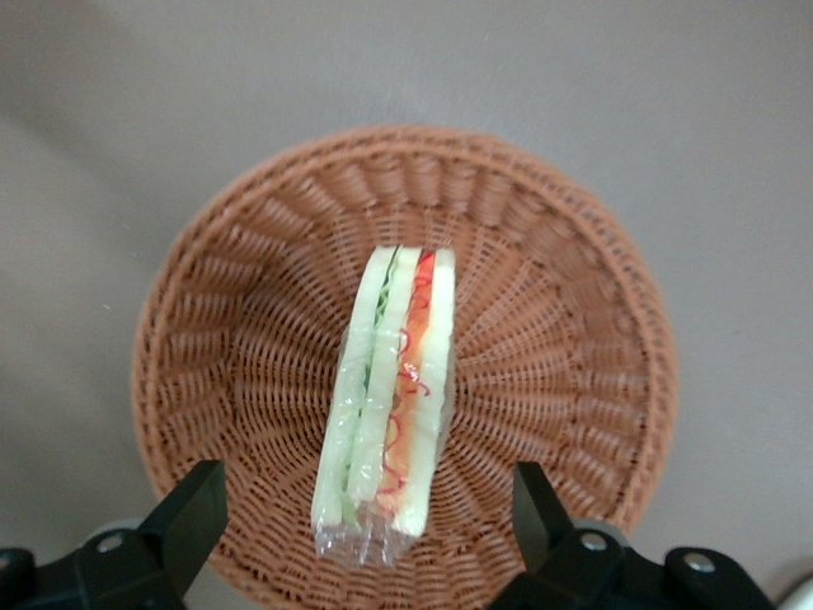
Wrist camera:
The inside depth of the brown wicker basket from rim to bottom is 46 millimetres.
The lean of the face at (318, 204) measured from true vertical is 32°.
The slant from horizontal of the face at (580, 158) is 0°.
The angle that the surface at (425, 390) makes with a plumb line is 63°.
